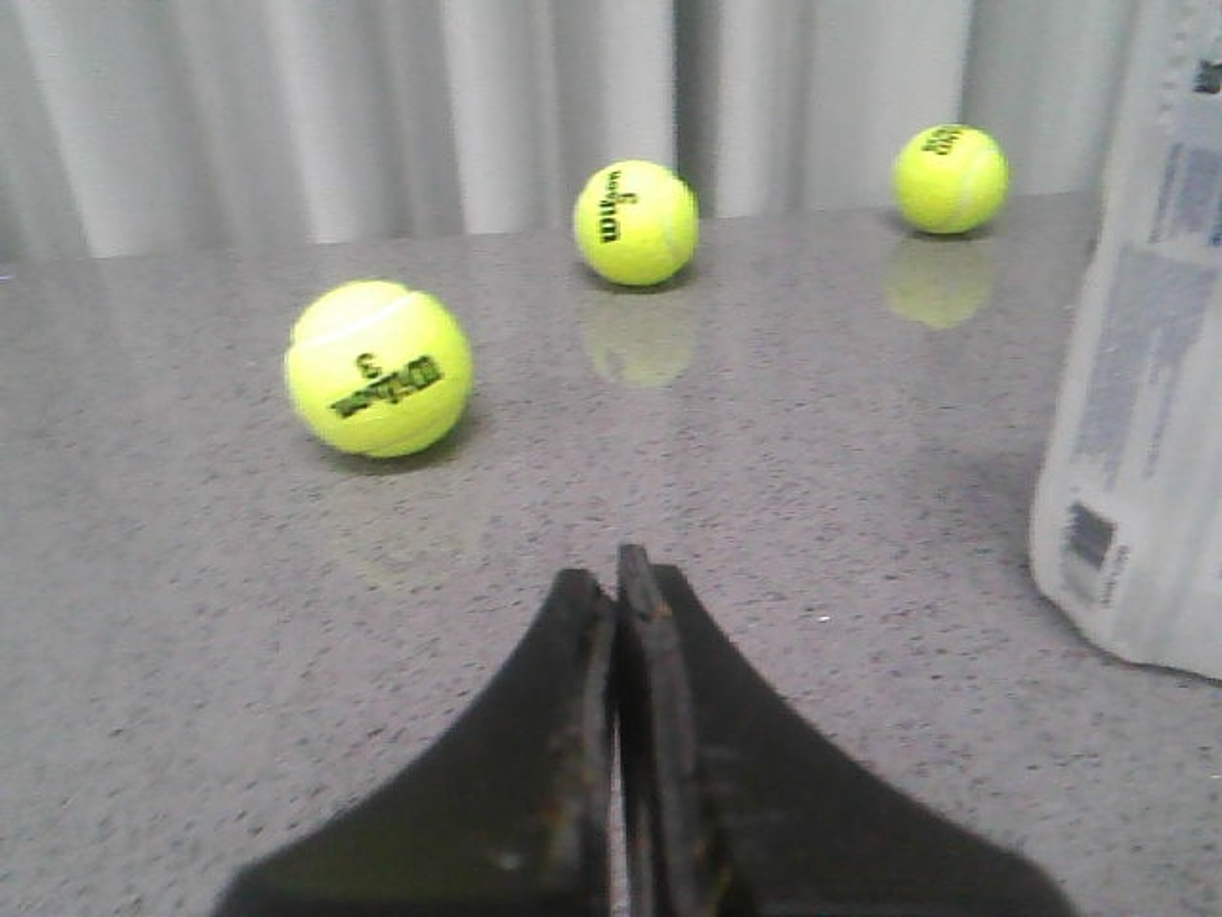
The width of the tennis ball near <379, 373> is 0.065 metres.
